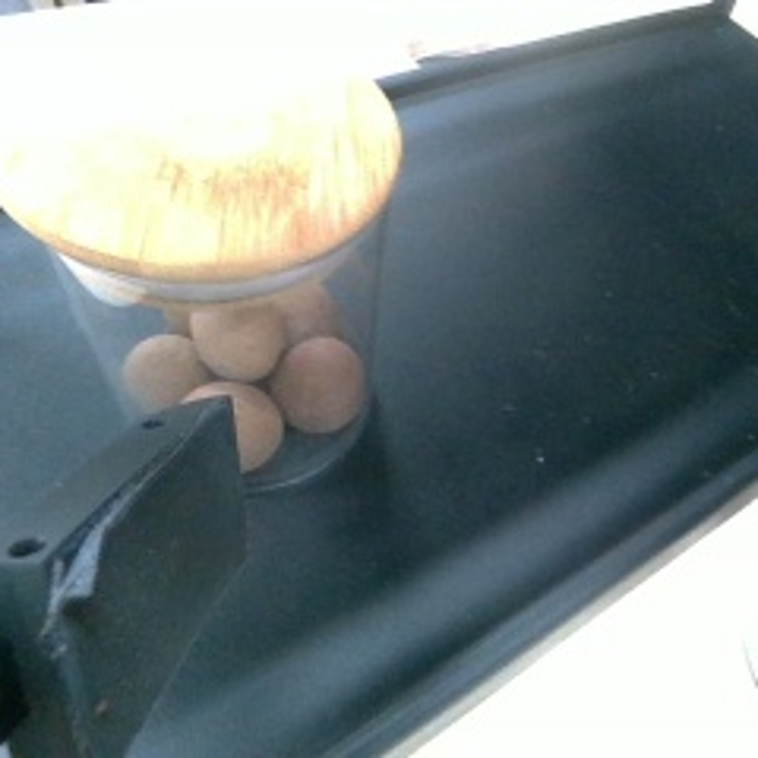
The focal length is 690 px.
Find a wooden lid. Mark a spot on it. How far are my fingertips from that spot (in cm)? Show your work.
Where the fingertips would meet: at (538, 424), depth ≈ 11.4 cm
Wooden lid: at (197, 175), depth ≈ 11.1 cm
Ahead = object depth - fingertip depth = 11.1 - 11.4 = -0.3 cm
Right of the fingertips ≈ -5.6 cm
Down from the fingertips ≈ -4.1 cm
Straight-line distance = √(ahead² + right² + down²) = √((-0.3)² + (-5.6)² + (-4.1)²) = 6.9 cm
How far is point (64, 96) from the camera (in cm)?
11.5
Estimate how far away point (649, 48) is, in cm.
32.7
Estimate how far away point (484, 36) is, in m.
0.333
